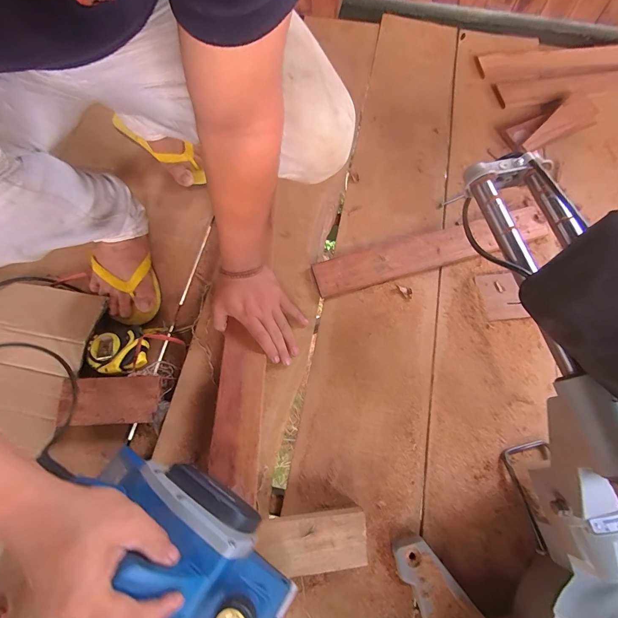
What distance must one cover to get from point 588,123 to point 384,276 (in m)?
0.579

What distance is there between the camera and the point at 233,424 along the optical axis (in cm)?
44.9

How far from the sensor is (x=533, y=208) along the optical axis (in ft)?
1.987

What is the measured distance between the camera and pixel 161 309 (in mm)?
565

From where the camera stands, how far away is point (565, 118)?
0.674m

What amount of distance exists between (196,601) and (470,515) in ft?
1.162

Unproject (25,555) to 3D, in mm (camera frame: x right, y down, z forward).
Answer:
(-206, 180, 236)

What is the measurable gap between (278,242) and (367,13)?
0.754 meters

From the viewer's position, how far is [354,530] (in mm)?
402

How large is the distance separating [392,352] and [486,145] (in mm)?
497

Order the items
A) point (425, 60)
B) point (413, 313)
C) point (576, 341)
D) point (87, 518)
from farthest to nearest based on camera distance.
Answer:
point (425, 60), point (413, 313), point (576, 341), point (87, 518)

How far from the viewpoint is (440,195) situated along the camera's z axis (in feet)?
2.104

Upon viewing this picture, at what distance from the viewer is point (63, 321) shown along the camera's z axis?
0.523 meters

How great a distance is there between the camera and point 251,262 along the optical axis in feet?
1.586

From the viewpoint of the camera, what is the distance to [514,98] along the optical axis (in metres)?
0.714

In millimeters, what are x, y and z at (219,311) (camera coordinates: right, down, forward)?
(-137, 5, 506)

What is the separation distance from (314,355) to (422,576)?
321 mm

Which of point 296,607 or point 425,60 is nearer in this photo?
point 296,607

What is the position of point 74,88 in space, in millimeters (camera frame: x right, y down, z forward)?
(-257, -242, 374)

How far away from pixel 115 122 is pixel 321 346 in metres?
0.595

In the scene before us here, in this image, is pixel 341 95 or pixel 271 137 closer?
pixel 271 137

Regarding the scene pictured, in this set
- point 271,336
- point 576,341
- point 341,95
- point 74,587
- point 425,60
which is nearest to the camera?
point 74,587

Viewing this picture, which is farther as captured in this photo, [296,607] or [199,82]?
[296,607]
